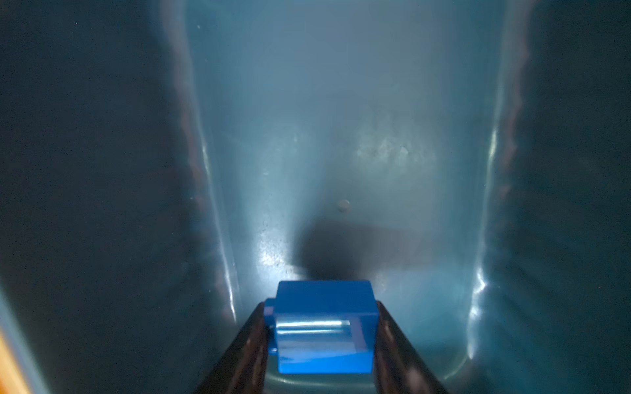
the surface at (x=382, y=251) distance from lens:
0.111 m.
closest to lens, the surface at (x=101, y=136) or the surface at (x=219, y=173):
The surface at (x=101, y=136).
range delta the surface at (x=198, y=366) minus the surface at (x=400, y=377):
0.044 m.
